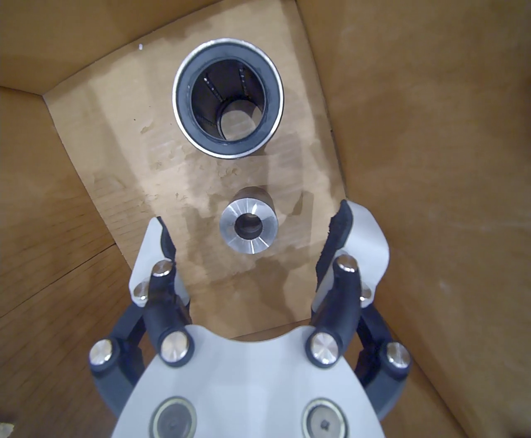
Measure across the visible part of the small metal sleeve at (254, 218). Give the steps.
True size ≈ 3.7 cm
Endpoints: (220, 229), (275, 213)
Apparent size = √((275 − 220)² + (229 − 213)²) = 57 px
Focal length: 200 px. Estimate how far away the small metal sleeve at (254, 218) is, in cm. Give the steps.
Depth = focal length × true size ÷ apparent size = 200 × 3.7 ÷ 57 = 13.0 cm
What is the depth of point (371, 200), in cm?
13.1
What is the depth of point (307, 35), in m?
0.136
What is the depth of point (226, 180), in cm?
16.8
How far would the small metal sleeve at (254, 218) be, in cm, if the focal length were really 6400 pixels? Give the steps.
Depth = focal length × true size ÷ apparent size = 6400 × 3.7 ÷ 57 = 415.4 cm
